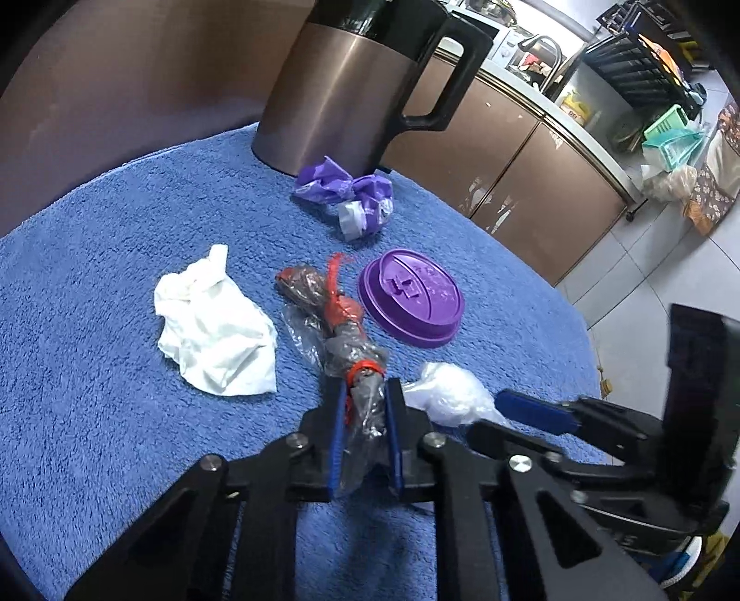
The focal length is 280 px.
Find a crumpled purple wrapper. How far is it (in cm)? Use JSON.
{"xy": [347, 189], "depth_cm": 20.8}
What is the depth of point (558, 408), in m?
0.14
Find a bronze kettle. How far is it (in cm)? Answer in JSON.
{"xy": [351, 83], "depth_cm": 20.1}
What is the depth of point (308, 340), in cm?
15.3
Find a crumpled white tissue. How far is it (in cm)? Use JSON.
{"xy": [214, 323], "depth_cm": 11.5}
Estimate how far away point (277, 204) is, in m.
0.22
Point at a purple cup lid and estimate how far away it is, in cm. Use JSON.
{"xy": [411, 296], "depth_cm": 19.0}
